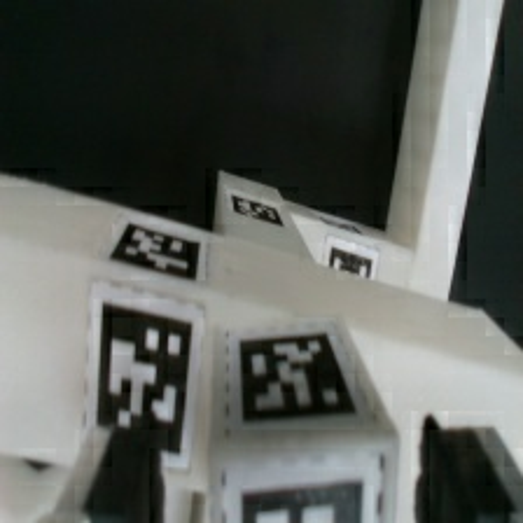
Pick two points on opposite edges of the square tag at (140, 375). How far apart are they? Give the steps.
Actual size ≈ 2.5 cm
Opposite edges: (89, 371), (194, 381)
Size in the image = √((194 − 89)² + (381 − 371)²) = 105 px
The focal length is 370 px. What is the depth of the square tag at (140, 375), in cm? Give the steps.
Distance from the camera = focal length × actual size / size in the image = 370 × 2.5 / 105 = 8.8 cm
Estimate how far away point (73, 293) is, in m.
0.089
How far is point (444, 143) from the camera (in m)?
0.174
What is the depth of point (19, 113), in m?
0.171
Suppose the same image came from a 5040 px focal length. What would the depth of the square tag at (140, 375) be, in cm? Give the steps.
Distance from the camera = focal length × actual size / size in the image = 5040 × 2.5 / 105 = 120.0 cm
